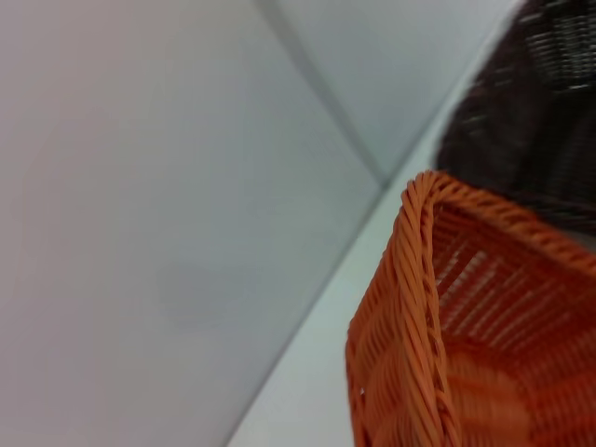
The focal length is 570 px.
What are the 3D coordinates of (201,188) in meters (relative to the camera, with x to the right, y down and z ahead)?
(-0.069, -0.029, 0.437)

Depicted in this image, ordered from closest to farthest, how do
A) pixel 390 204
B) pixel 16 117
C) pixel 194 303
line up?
pixel 16 117
pixel 194 303
pixel 390 204

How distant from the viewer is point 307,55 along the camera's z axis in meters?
0.486

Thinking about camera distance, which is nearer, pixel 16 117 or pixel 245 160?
pixel 16 117

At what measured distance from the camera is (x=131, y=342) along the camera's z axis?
42.0cm

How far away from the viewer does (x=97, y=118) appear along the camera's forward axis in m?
0.355

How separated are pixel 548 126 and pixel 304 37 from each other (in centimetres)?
29.2

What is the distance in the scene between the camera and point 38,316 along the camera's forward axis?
35.8cm

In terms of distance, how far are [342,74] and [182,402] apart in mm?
326

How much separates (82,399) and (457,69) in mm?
542

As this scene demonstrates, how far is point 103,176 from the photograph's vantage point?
0.367 metres

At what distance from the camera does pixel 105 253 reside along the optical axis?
1.257 ft

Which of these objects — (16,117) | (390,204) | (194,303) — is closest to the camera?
(16,117)

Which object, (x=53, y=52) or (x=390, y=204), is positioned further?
(x=390, y=204)

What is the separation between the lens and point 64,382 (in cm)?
38.6

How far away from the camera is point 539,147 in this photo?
23.37 inches

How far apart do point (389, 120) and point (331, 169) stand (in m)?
0.101

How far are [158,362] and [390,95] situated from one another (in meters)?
0.354

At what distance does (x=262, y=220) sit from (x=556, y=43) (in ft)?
1.155

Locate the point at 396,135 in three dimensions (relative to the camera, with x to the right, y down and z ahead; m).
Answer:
(0.115, -0.100, 0.626)

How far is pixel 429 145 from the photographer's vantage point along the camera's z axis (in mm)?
659

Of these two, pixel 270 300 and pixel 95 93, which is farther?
pixel 270 300

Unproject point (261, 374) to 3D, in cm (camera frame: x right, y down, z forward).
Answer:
(-3.0, 14.5, 55.4)
